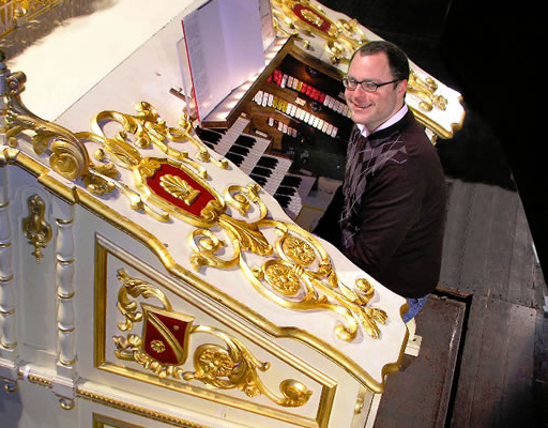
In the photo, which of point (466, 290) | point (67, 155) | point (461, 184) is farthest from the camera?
point (461, 184)

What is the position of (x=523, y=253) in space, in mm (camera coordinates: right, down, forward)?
(1612, 252, 4880)

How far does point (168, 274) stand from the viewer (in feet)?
8.08

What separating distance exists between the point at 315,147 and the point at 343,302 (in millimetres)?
1942

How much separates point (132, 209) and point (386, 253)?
1063mm

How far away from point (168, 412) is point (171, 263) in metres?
0.69

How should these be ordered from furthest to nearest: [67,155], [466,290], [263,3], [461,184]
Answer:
[461,184] > [466,290] > [263,3] > [67,155]

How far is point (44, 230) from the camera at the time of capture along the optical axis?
2.50 m

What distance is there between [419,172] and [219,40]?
103 cm

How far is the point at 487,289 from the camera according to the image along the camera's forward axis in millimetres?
4508

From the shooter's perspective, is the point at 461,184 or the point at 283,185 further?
the point at 461,184

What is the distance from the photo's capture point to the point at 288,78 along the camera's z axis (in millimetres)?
4077

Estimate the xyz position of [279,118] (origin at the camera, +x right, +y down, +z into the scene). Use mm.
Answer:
(33, -542, 4264)

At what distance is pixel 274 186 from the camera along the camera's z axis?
3542 mm

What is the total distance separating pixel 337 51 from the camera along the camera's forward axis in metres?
4.00

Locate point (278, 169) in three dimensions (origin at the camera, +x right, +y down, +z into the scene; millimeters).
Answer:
(23, -215, 3655)

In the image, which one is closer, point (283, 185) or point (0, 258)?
point (0, 258)

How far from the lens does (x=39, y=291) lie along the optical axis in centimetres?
265

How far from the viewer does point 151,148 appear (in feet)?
8.97

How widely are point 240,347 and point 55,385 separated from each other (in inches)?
31.0

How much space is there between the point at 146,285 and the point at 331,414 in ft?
2.52

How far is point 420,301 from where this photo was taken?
3418 mm
